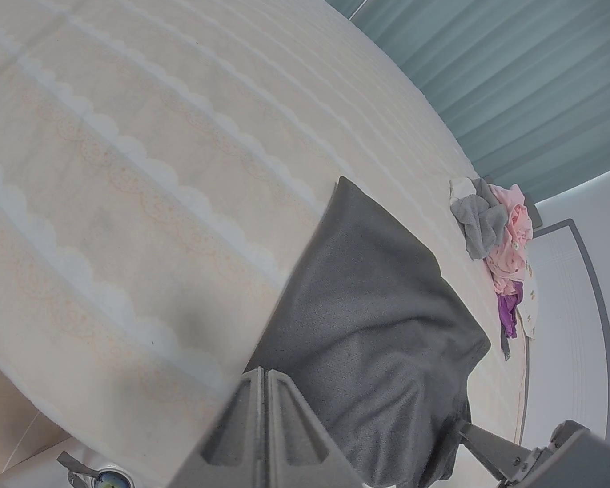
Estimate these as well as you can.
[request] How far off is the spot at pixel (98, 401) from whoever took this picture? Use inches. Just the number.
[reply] 2.7
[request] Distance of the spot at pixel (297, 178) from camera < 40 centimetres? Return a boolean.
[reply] true
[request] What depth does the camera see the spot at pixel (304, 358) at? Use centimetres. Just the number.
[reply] 12.3
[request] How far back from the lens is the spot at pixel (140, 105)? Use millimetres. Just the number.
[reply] 130
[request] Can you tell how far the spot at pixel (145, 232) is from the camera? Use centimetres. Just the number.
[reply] 10.9
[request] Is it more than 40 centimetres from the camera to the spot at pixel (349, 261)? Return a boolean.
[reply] false
